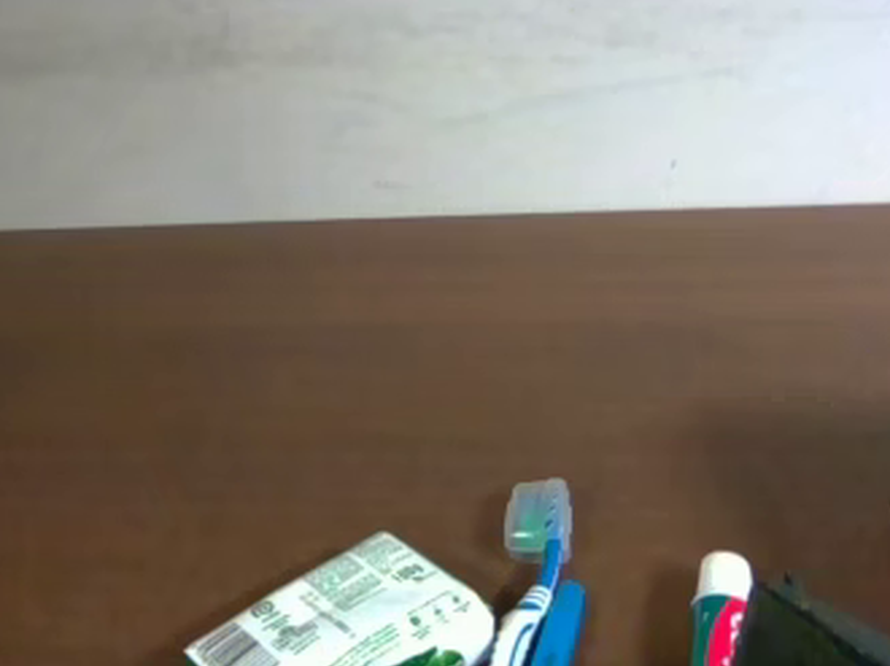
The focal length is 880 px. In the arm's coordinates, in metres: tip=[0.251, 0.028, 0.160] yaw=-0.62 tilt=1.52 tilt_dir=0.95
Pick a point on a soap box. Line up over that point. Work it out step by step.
Soap box: at (343, 656)
Going straight down, the gripper lands: below the image
Offset right in the image ≈ -0.003 m
Offset up in the image ≈ 0.111 m
Image right, in the arm's axes = (cos(yaw), sin(yaw)) = (cos(-0.62), sin(-0.62)) = (0.814, -0.581)
Image up, in the arm's axes = (-sin(yaw), cos(yaw)) = (0.581, 0.814)
Move = offset right × image right + offset up × image up = -0.003 × (0.814, -0.581) + 0.111 × (0.581, 0.814) = (0.062, 0.092) m
Goal = tip + move = (0.251, 0.028) + (0.062, 0.092) = (0.313, 0.120) m
Distance to move = √(0.062² + 0.092²) = 0.111 m
Lined up to begin with (within 0.02 m)? 0.111 ≥ 0.02, so no
